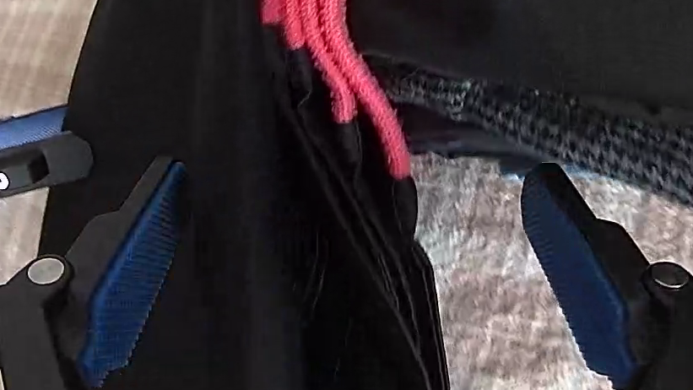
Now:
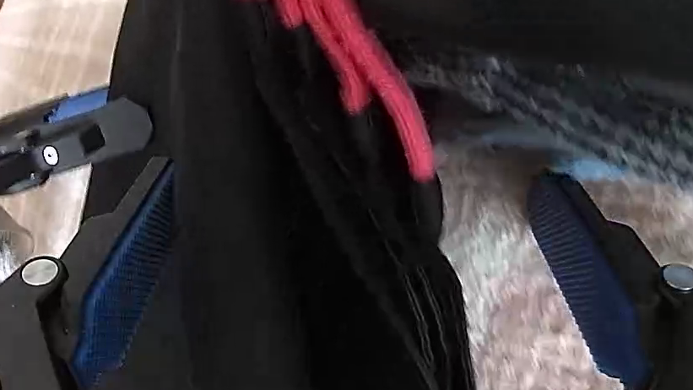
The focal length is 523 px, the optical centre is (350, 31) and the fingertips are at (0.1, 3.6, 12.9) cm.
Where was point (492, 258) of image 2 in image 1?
[445, 251]
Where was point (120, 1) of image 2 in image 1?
[77, 12]
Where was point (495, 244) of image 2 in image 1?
[447, 239]
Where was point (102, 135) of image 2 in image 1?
[47, 165]
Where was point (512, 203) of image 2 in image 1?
[462, 203]
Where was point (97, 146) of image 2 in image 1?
[43, 174]
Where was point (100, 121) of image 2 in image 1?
[46, 151]
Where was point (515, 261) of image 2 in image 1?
[465, 254]
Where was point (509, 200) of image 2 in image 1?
[459, 200]
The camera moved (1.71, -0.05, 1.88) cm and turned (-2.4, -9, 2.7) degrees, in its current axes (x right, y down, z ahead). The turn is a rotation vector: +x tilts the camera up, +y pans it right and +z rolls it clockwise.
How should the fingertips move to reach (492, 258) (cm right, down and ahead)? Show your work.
Same point in image 1: (445, 251)
Lens distortion: too large to triangulate
Depth ≈ 11.6 cm
Right of the camera ≈ 3.5 cm
Down from the camera ≈ 5.6 cm
From the fingertips = (right, down, depth) - fingertips = (3.5, 5.6, 11.6) - (0.1, 3.6, 12.9) = (3.4, 2.0, -1.3) cm
Between the fingers? maybe
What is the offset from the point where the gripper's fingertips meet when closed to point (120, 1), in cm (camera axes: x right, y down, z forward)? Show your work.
Same point in image 1: (77, 12)
Lens distortion: too large to triangulate
Depth ≈ 31.0 cm
Right of the camera ≈ -14.7 cm
Down from the camera ≈ -1.9 cm
From the fingertips = (right, down, depth) - fingertips = (-14.7, -1.9, 31.0) - (0.1, 3.6, 12.9) = (-14.8, -5.5, 18.1) cm
Between the fingers? no
